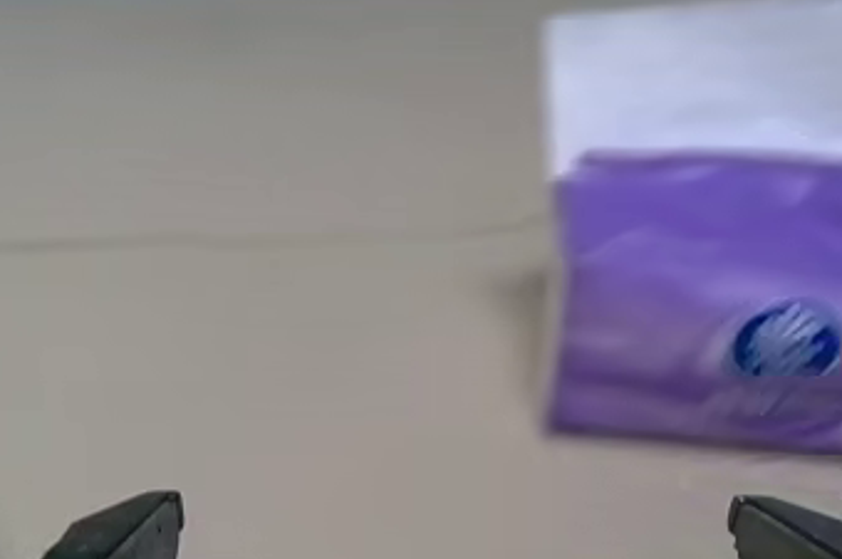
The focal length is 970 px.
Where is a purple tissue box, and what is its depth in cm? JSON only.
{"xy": [751, 302], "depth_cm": 24.9}
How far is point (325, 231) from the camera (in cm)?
41.4
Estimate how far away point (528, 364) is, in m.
0.319
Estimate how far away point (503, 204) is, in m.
0.442
